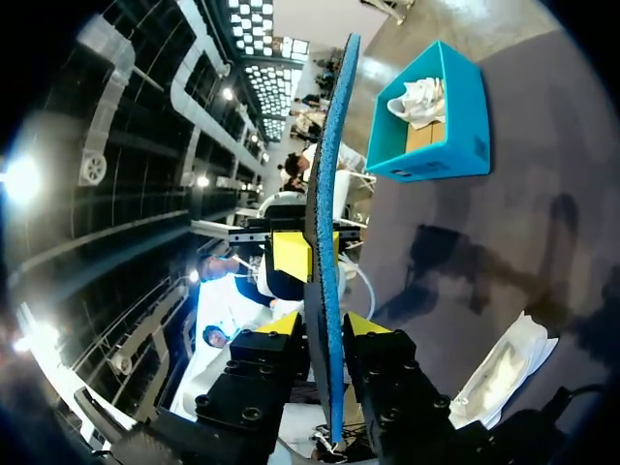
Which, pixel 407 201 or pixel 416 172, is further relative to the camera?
pixel 407 201

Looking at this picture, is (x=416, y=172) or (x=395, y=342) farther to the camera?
(x=416, y=172)

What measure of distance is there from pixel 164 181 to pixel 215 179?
2.33 meters

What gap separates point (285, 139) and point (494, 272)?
7.61m

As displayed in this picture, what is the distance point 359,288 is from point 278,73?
783.2cm

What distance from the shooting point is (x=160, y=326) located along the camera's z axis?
4.27m

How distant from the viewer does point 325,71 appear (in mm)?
5307

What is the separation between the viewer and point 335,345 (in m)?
0.08

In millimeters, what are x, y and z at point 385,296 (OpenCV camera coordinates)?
(205, 197, 644)

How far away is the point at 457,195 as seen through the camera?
39.1 cm

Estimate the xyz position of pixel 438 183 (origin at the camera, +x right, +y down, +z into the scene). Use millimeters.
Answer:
(300, -143, 462)

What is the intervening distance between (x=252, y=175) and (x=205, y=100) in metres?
3.46

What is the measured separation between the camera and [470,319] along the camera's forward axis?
300 mm

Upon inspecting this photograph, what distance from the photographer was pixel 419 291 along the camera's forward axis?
0.48m

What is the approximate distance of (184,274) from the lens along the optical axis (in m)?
5.63

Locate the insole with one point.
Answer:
[334,145]

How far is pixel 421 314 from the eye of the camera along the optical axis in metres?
0.45

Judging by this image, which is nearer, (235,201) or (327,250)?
(327,250)
